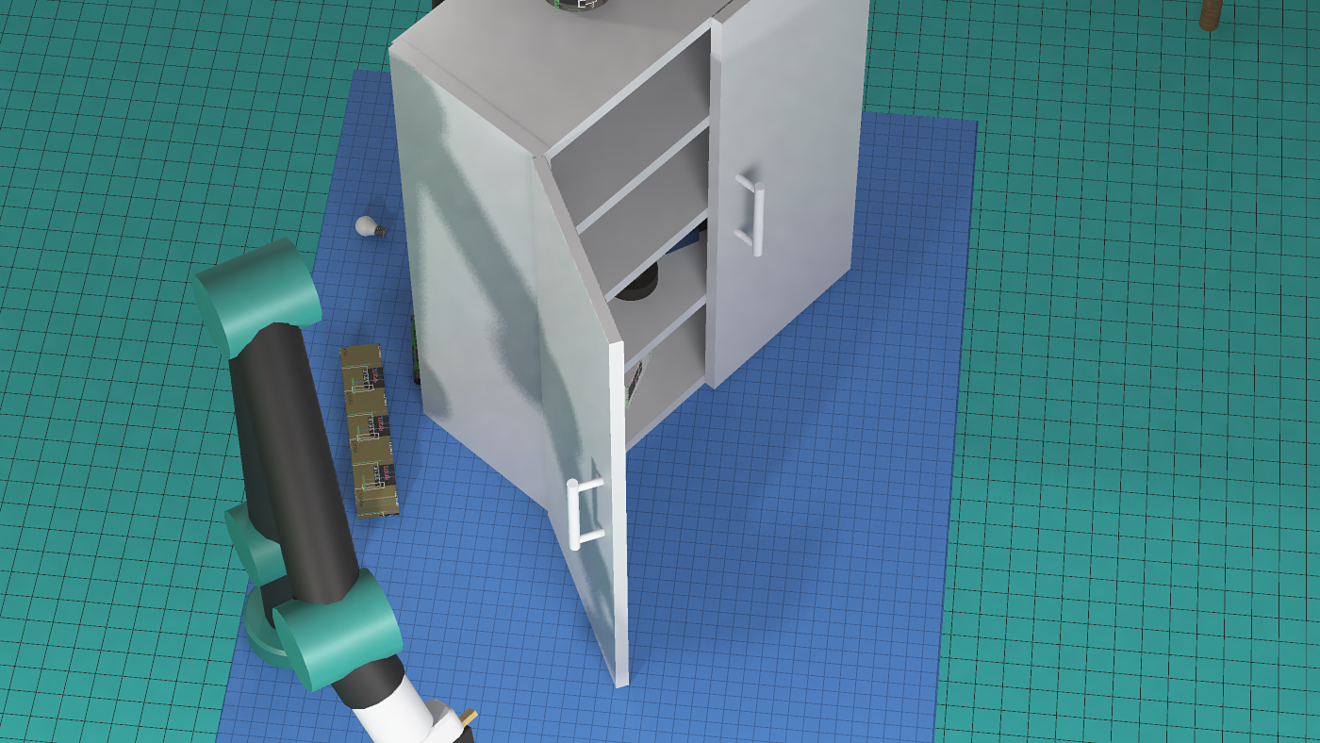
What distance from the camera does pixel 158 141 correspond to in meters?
4.935

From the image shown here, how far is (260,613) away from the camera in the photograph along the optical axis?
3.649 meters

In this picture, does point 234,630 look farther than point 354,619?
Yes

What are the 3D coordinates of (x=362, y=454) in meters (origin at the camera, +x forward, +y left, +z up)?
(3.762, 0.318, -0.089)

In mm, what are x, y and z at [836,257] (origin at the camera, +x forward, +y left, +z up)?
(3902, -196, 126)

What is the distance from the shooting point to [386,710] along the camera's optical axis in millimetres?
3190

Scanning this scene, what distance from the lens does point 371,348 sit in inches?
151.32

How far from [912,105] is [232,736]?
5.749 feet

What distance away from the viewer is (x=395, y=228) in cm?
398.6

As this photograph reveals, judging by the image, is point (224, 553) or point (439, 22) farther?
point (224, 553)

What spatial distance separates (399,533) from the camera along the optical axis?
147.54 inches

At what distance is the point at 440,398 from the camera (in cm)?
377.9

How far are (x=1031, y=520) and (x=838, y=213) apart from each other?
2.843 ft

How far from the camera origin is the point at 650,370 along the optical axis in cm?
385.2

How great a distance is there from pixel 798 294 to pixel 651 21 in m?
0.594

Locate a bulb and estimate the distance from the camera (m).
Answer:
(370, 227), 3.964 m

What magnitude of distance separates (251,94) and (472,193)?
1638mm

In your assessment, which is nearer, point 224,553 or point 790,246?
point 790,246
